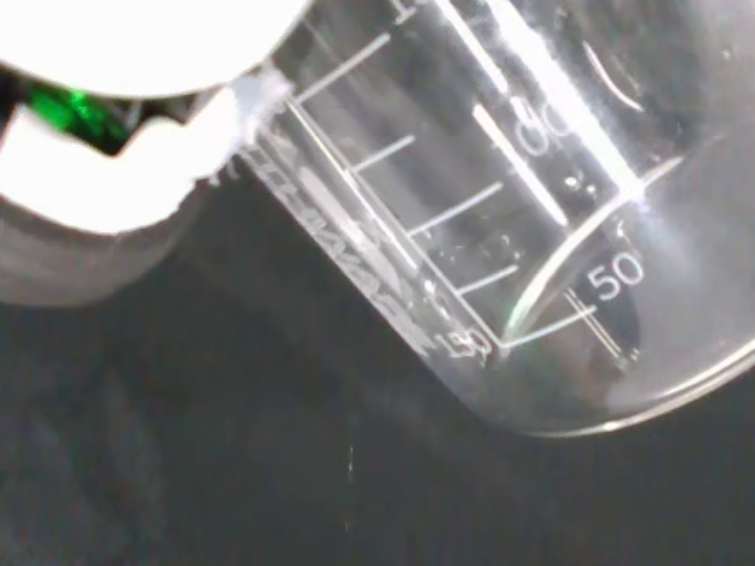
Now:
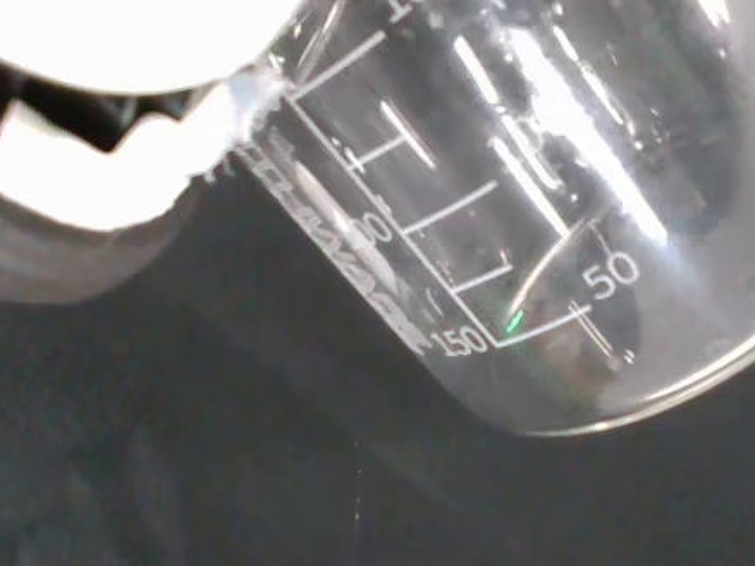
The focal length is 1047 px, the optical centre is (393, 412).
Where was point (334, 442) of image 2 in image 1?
[324, 389]
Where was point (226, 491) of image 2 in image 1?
[207, 440]
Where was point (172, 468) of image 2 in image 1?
[149, 416]
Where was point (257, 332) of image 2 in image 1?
[237, 270]
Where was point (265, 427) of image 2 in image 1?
[249, 372]
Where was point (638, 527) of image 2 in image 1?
[658, 479]
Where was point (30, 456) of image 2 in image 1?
out of view
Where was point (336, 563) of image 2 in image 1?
[329, 517]
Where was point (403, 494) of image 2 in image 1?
[400, 444]
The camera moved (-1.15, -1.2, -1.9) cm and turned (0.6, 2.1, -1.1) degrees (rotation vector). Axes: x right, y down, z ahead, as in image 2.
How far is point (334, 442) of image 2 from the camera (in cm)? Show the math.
In image 1: (324, 389)
Lens distortion: small
Corrected for the turn = (324, 389) rotated by (-0.6, -2.1, 1.1) degrees = (286, 398)
Shift in x = 286 - 334 = -48 px
Pixels from centre = 286 - 393 = -107 px
Depth = (focal length * move right - pixels from centre * move ahead) / shift = (1047 * (-1.15) - (-107) * (-1.9)) / (-48) = (-1204.05 - 203.3) / (-48) = -1407.35 / (-48) = 29.3 cm
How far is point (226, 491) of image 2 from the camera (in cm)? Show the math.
In image 1: (207, 440)
Lens distortion: small
Corrected for the turn = (207, 440) rotated by (-0.6, -2.1, 1.1) degrees = (166, 447)
Shift in x = 166 - 226 = -60 px
Pixels from centre = 166 - 393 = -227 px
Depth = (focal length * move right - pixels from centre * move ahead) / shift = (1047 * (-1.15) - (-227) * (-1.9)) / (-60) = (-1204.05 - 431.3) / (-60) = -1635.35 / (-60) = 27.3 cm
